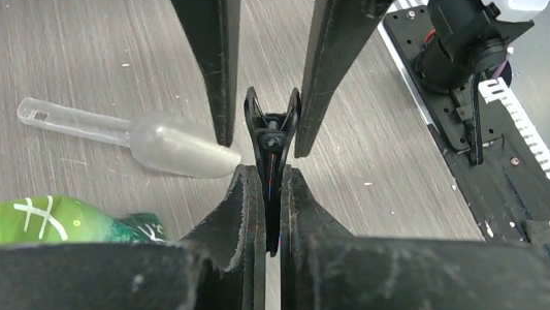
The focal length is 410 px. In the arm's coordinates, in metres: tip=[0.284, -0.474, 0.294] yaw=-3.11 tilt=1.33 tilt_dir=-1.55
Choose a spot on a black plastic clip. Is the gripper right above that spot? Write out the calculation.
Black plastic clip: at (272, 129)
Spot straight below the gripper: (258, 267)
Error right in the image ≈ 0.001 m
Error up in the image ≈ 0.022 m
Image right, in the arm's axes = (cos(yaw), sin(yaw)) = (cos(-3.11), sin(-3.11)) = (-1.000, -0.032)
Image up, in the arm's axes = (-sin(yaw), cos(yaw)) = (0.032, -1.000)
Move = error right * image right + error up * image up = 0.001 * (-1.000, -0.032) + 0.022 * (0.032, -1.000) = (0.000, -0.022) m
Goal = tip + move = (0.284, -0.474) + (0.000, -0.022) = (0.284, -0.496) m
Length of the move = sqrt(0.000^2 + (-0.022)^2) = 0.022 m
Lined up (within 0.02 m)? 0.022 >= 0.02, so no
